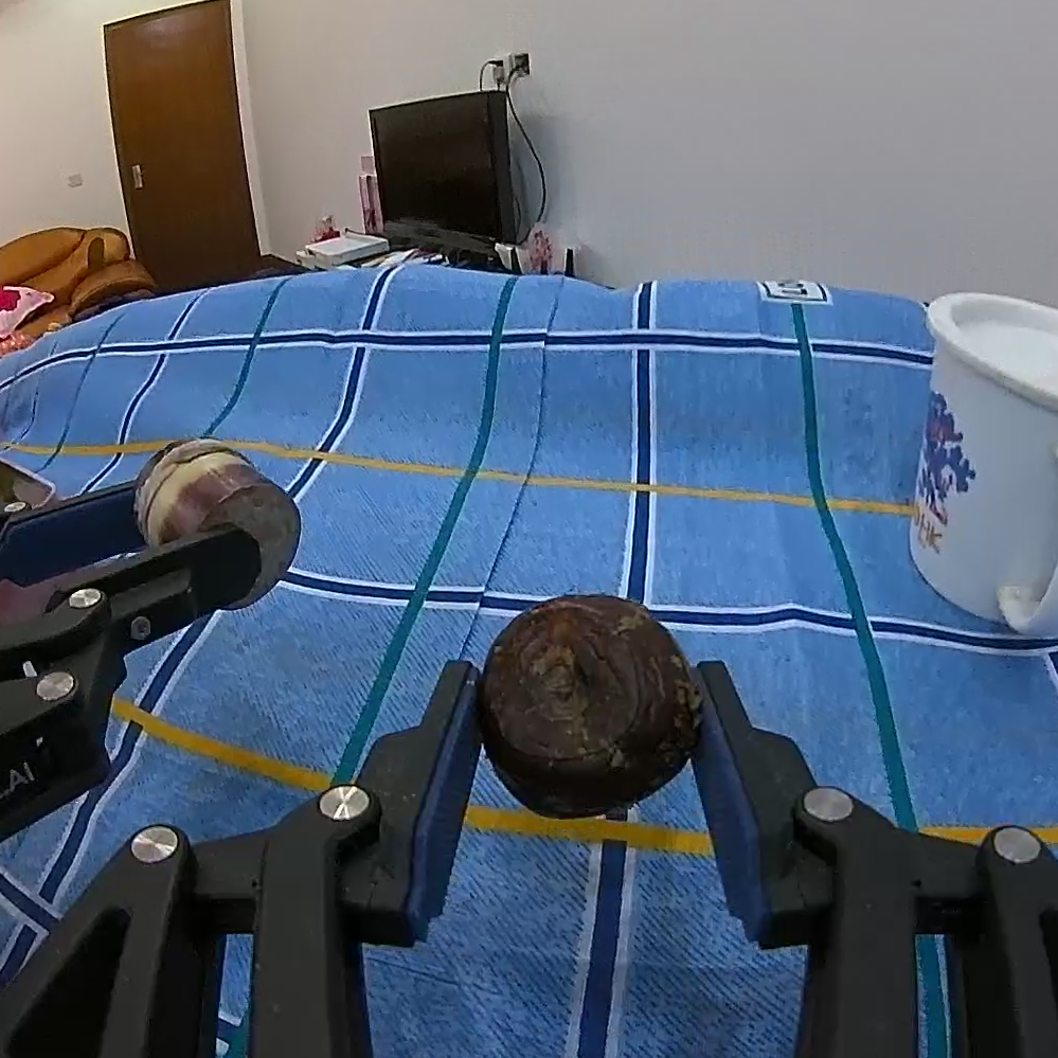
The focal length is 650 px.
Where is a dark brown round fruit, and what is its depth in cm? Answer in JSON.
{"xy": [586, 697], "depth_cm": 10.4}
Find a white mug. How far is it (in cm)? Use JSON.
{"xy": [1045, 419], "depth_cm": 15.2}
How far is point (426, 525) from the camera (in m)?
0.25
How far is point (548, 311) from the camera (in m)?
0.32
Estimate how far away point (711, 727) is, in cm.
10.0
